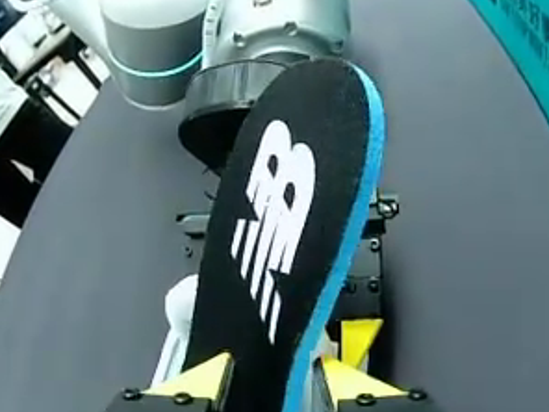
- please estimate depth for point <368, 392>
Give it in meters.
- 0.086 m
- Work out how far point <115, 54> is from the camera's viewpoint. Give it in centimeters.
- 31.3 cm
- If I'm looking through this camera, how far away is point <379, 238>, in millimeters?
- 200 mm
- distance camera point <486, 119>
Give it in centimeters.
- 28.7 cm
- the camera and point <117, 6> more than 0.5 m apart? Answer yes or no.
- No
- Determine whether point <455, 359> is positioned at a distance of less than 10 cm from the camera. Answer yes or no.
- No
